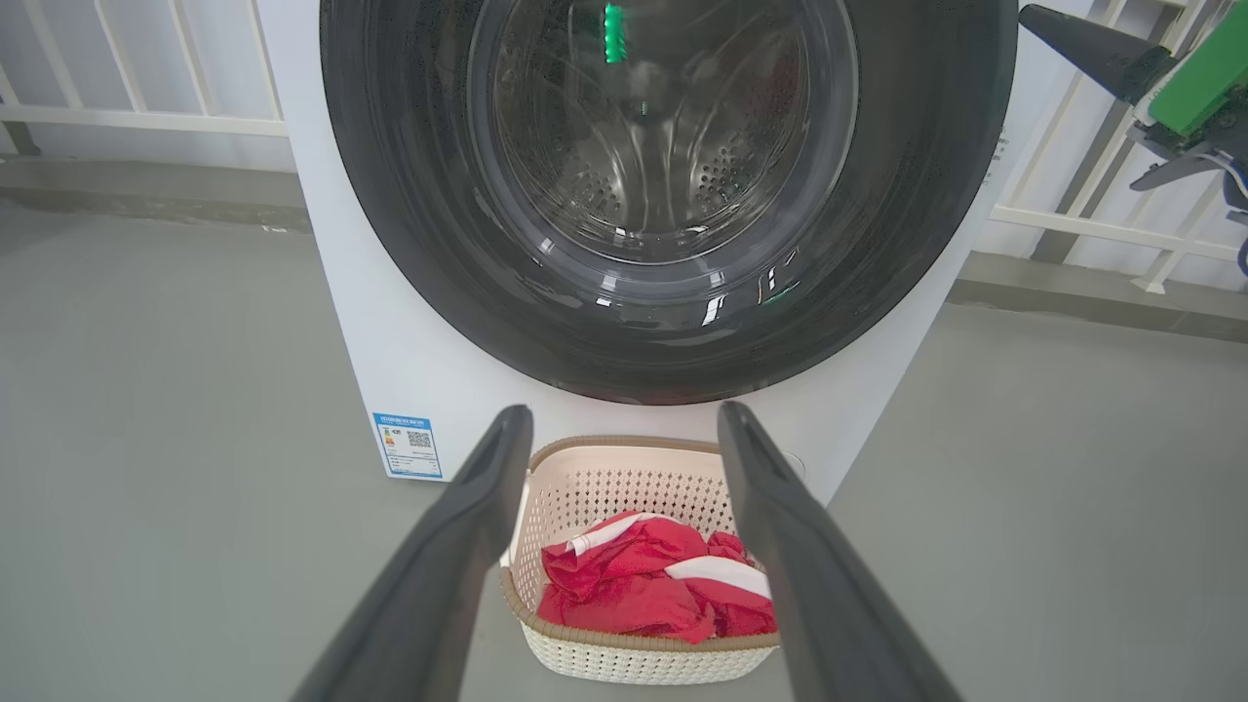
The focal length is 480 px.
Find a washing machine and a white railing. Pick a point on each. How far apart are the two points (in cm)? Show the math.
Washing machine: pixel (651, 193), depth ≈ 41.3 cm
White railing: pixel (136, 118), depth ≈ 104.1 cm
Offset in the image plane ≈ 123.5 cm
Depth offset = 104.1 - 41.3 = 62.8 cm
Straight-line distance = √(offset in the image plane² + depth offset²) = √(123.5² + 62.8²) = 138.5 cm
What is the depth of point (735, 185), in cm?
39.8
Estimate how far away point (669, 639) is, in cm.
35.7
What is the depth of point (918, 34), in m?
0.286
